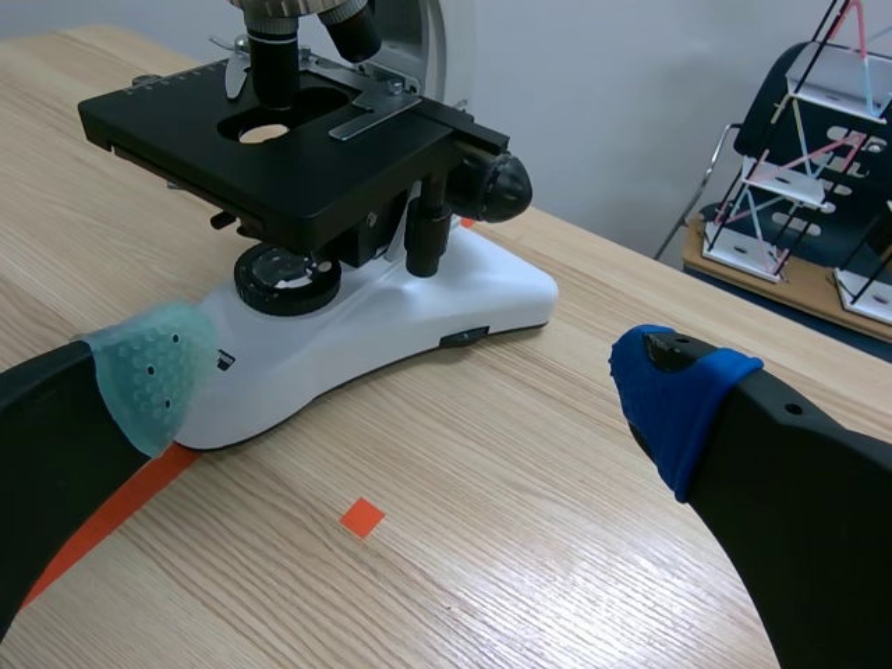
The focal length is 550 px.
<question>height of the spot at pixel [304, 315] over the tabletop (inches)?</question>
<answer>2.9 inches</answer>
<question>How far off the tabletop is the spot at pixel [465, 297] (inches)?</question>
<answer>1.9 inches</answer>
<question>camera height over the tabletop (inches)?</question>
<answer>12.2 inches</answer>
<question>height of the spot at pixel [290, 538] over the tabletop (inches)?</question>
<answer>0.0 inches</answer>
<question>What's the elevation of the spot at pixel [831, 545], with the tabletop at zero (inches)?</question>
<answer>9.8 inches</answer>
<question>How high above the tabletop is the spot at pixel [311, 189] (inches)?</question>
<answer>7.3 inches</answer>
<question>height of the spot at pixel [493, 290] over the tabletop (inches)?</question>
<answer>1.9 inches</answer>
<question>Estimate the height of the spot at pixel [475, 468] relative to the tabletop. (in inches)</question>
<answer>0.0 inches</answer>
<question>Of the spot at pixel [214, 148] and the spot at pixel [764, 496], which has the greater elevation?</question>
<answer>The spot at pixel [764, 496]</answer>
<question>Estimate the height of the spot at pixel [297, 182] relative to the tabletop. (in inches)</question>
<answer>7.3 inches</answer>
